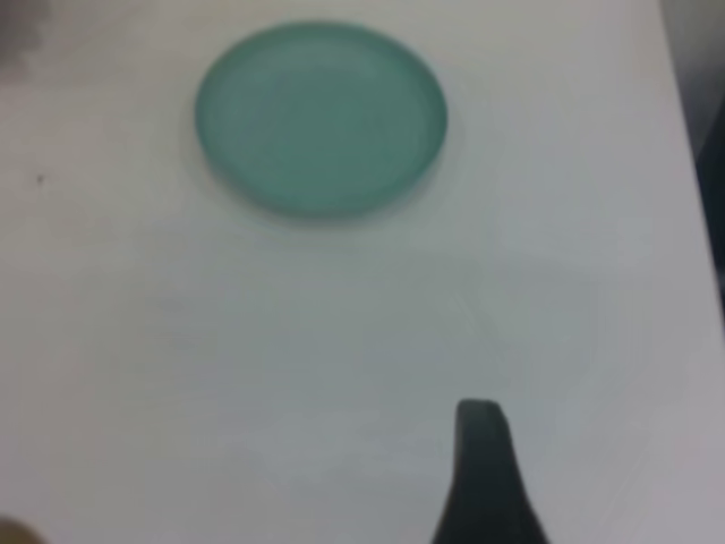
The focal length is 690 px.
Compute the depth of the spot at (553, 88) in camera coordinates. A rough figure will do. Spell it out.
six hundred thirteen millimetres

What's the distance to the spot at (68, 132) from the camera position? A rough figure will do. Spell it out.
five hundred sixty millimetres

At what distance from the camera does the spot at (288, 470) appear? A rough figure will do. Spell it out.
four hundred twenty-nine millimetres

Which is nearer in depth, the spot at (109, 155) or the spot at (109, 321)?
the spot at (109, 321)

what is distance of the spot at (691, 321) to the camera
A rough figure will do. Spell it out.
four hundred ninety-nine millimetres

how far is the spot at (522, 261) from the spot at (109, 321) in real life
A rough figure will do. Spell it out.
three hundred millimetres

